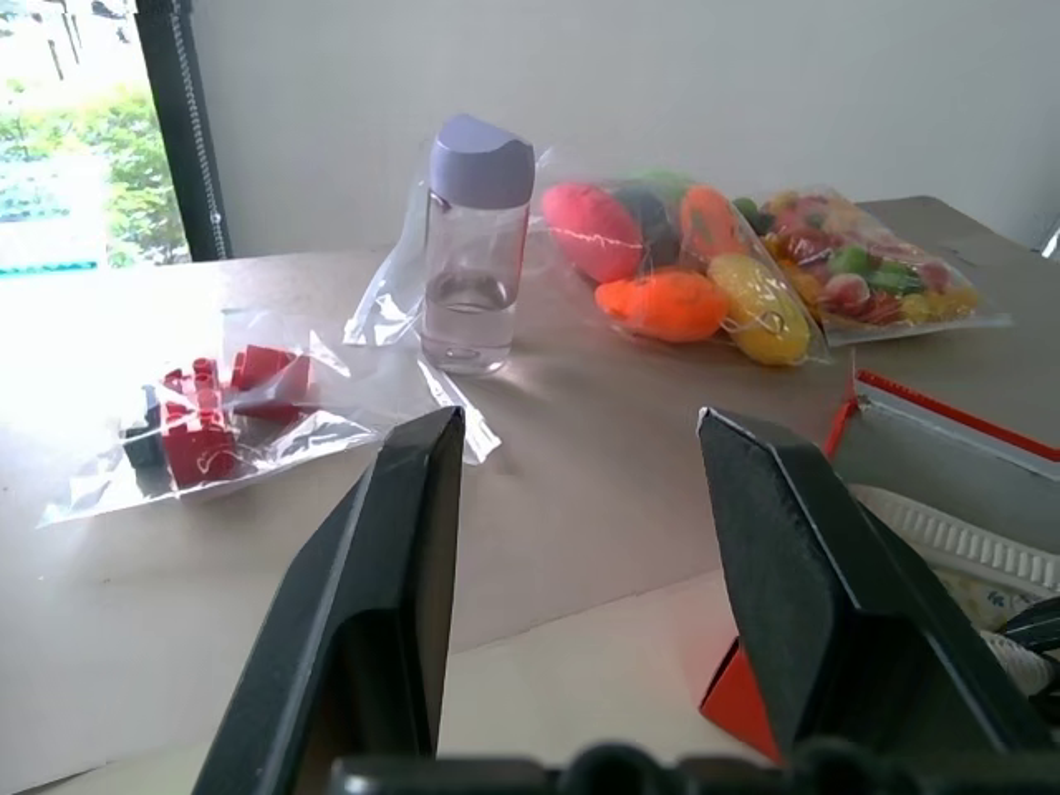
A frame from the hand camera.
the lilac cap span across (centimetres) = 5.2
